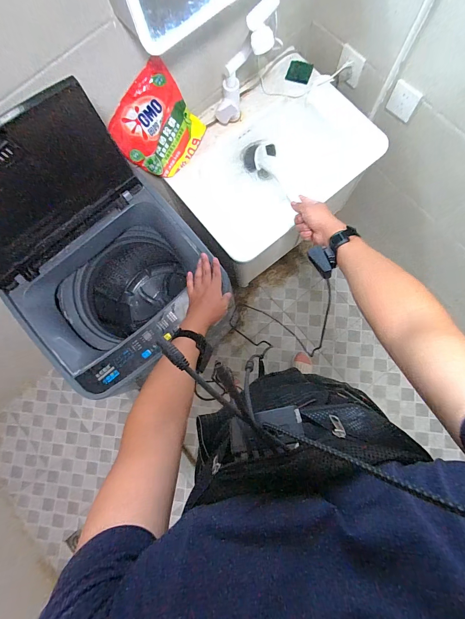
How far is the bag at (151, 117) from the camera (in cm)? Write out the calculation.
Edges: (174, 80), (122, 154)
Actual span ≈ 24.8 cm
Span in the image = √((174 - 122)² + (154 - 80)²) = 90 px
Focal length ≈ 290 px
Distance from the camera = focal length × actual span / span in the image = 290 × 24.8 / 90 = 79.9 cm
